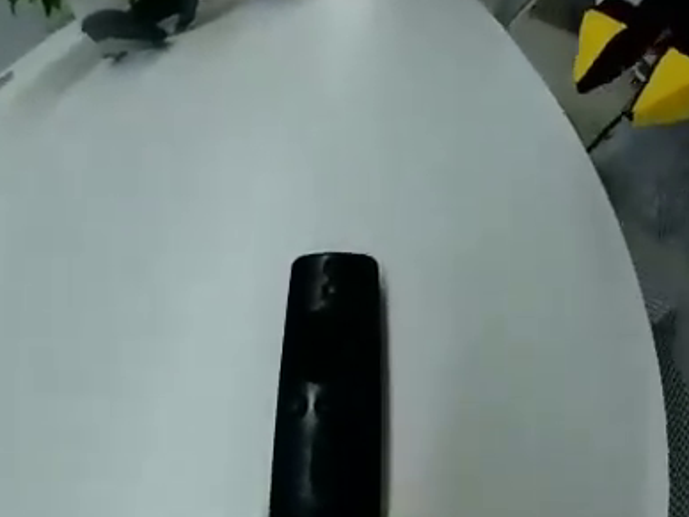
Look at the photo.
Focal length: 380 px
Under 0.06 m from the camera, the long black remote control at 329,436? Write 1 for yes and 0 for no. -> 0
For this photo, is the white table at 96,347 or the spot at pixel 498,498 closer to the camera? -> spot at pixel 498,498
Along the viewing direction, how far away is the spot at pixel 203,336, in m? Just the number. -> 0.17
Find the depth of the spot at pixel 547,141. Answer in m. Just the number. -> 0.28
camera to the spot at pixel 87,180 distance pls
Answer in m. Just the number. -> 0.24
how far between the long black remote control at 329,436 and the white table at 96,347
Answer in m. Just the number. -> 0.13
